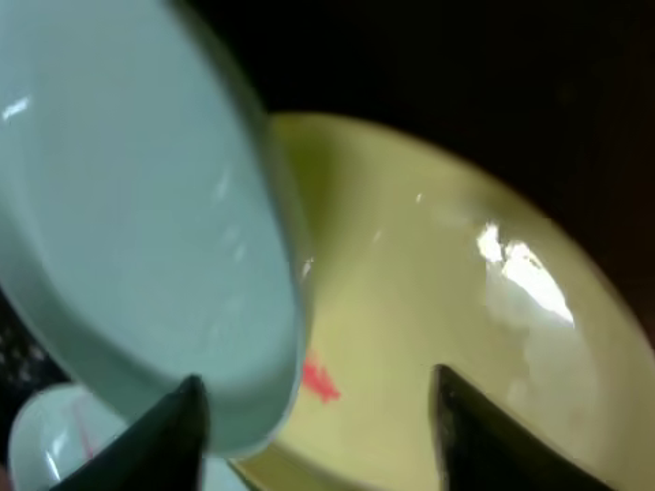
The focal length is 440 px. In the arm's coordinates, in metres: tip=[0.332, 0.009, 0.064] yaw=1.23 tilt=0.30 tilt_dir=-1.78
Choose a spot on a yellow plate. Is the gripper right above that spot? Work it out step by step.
Yellow plate: at (457, 285)
Where the gripper would land: (363, 267)
Offset right in the image ≈ 0.031 m
Offset up in the image ≈ -0.001 m
Image right, in the arm's axes = (cos(yaw), sin(yaw)) = (cos(1.23), sin(1.23)) = (0.334, 0.942)
Image up, in the arm's axes = (-sin(yaw), cos(yaw)) = (-0.942, 0.334)
Move = offset right × image right + offset up × image up = 0.031 × (0.334, 0.942) + (-0.001) × (-0.942, 0.334) = (0.011, 0.029) m
Target = tip + move = (0.332, 0.009) + (0.011, 0.029) = (0.343, 0.038) m
Length of the move = √(0.011² + 0.029²) = 0.031 m
Lined up (within 0.02 m)? 0.031 ≥ 0.02, so no
